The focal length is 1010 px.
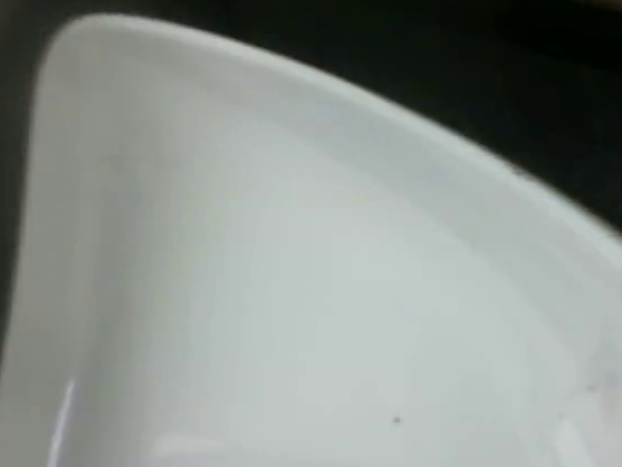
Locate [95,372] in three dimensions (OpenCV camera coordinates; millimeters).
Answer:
(-63, 41, 300)

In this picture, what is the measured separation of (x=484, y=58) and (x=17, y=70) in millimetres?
136

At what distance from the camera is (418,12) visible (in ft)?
0.90

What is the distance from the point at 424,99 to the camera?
27.2 centimetres

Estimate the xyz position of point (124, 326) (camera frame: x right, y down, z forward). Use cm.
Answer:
(-5.4, 2.7, 29.4)

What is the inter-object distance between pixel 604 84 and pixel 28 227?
0.17m

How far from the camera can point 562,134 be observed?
0.26m

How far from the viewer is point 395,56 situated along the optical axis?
0.28 meters

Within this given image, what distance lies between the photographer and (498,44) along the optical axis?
26.5 centimetres

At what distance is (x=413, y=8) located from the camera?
0.27 meters

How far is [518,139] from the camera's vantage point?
0.855 ft

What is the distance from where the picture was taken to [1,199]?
0.31 metres

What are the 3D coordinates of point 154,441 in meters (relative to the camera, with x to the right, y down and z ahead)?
(-0.044, 0.059, 0.286)

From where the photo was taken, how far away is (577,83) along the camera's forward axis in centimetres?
25.5
